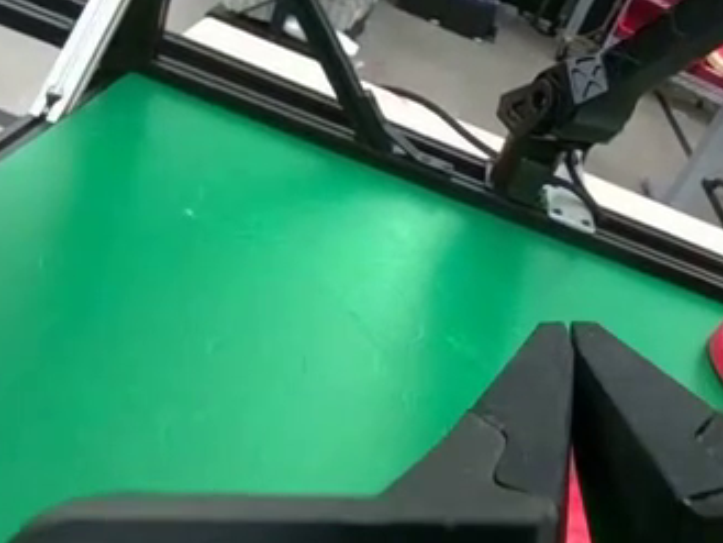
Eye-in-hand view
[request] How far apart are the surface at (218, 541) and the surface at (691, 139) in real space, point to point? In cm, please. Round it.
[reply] 382 cm
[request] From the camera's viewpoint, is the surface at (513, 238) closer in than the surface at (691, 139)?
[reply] Yep
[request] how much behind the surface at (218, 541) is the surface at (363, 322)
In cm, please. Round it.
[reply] 44 cm
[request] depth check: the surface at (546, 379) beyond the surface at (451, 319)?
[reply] Nope
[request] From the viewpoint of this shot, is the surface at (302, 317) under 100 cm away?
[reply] Yep
